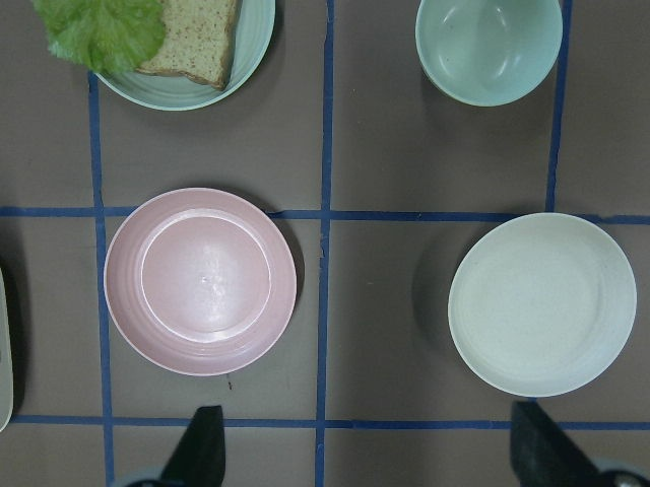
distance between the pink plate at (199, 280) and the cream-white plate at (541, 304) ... 37.5 cm
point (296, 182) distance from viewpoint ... 50.4 cm
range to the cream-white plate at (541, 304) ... 51.6 cm
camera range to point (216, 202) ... 49.2 cm
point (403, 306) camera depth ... 52.3 cm
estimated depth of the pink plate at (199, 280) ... 51.3 cm
